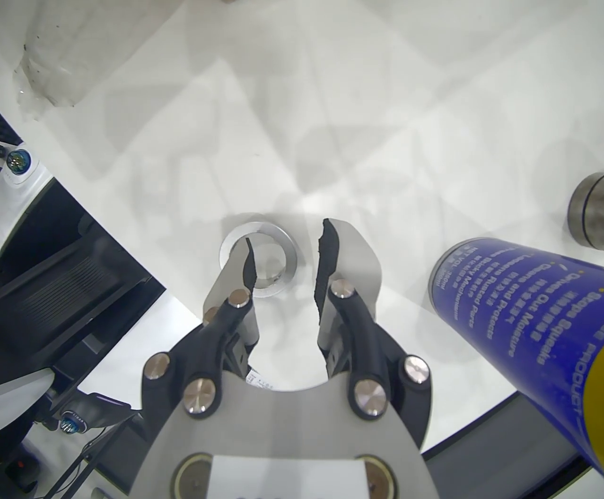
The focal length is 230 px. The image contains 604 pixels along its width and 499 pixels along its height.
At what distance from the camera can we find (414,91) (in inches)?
5.16

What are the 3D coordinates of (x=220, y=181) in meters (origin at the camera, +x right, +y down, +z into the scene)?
(-0.055, -0.045, 0.145)

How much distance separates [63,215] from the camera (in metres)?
0.444

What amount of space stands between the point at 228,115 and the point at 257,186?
0.154 ft

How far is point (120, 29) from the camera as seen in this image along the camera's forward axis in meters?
0.122

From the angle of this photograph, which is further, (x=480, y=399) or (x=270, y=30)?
(x=480, y=399)

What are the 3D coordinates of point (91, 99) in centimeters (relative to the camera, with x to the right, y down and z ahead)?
(-14.2, -10.1, 13.3)

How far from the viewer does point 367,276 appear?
0.100m

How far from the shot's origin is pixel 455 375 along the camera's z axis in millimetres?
175

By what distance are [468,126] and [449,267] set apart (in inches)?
3.48

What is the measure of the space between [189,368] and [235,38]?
0.570ft

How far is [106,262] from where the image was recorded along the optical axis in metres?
0.476

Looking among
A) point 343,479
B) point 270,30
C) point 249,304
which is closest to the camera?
point 343,479

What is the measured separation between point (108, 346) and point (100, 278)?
0.489ft

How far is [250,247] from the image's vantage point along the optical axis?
0.118m

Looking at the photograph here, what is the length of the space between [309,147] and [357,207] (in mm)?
49

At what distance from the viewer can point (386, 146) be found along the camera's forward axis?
0.139m

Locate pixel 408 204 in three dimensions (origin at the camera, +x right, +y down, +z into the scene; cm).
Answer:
(6.8, -2.9, 14.7)

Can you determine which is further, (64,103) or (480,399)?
(480,399)

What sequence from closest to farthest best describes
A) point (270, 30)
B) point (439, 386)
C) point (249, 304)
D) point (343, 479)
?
point (343, 479)
point (249, 304)
point (270, 30)
point (439, 386)

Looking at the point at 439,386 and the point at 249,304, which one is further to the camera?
the point at 439,386

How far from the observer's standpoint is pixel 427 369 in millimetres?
70

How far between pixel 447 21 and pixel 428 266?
0.152 metres
